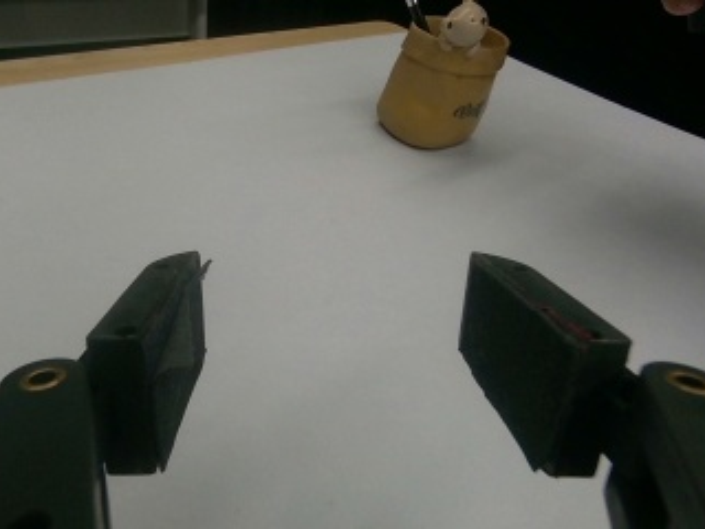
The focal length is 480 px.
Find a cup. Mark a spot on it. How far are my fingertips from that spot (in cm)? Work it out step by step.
Where the fingertips would meet: at (329, 296), depth ≈ 11.4 cm
Cup: at (439, 84), depth ≈ 34.1 cm
Ahead = object depth − fingertip depth = 34.1 − 11.4 = 22.7 cm
Right of the fingertips ≈ 9.8 cm
Down from the fingertips ≈ -13.6 cm
Distance = √(ahead² + right² + down²) = √(22.7² + 9.8² + (-13.6)²) = 28.2 cm
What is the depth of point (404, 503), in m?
0.17
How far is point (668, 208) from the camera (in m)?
0.36
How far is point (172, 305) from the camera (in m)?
0.08
